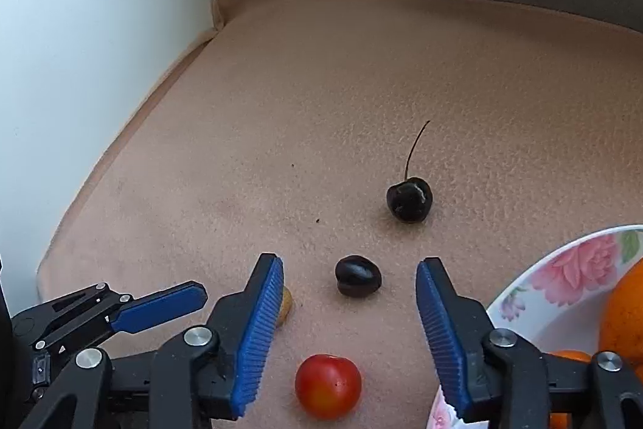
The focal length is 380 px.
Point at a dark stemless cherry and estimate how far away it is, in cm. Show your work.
Pixel: (357, 276)
Edges: (336, 276), (381, 276)
Size in pixels = 381 − 336 = 45 px
Actual size ≈ 2.3 cm
Distance from the camera = focal length × actual size ÷ size in pixels = 380 × 2.3 ÷ 45 = 19.4 cm
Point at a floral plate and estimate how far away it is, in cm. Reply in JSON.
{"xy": [553, 303], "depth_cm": 13.9}
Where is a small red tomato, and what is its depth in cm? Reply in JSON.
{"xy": [327, 381], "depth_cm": 15.0}
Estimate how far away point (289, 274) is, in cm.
21.6
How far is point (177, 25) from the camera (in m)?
0.38
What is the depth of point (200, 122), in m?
0.33
